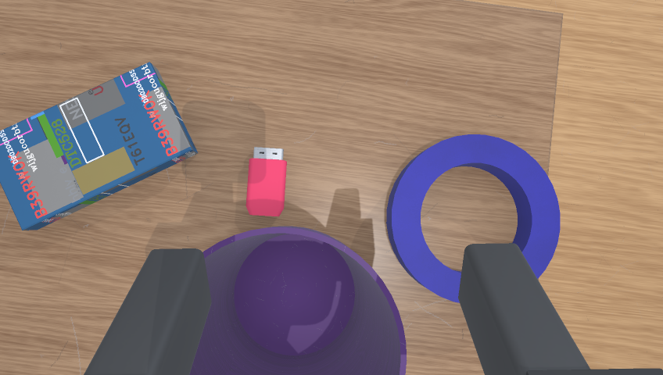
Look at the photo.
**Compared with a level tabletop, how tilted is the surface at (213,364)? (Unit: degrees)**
88 degrees.

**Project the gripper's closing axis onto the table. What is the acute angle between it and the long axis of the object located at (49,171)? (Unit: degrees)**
25 degrees.

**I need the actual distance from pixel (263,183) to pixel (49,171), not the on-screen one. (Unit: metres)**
0.14 metres.

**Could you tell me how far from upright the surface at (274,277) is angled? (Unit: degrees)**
90 degrees.

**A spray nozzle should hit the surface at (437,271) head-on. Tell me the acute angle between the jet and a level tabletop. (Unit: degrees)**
90 degrees.

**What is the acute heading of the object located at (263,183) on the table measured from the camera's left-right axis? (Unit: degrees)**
87 degrees.

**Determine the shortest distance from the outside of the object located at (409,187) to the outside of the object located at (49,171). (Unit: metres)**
0.14 metres.

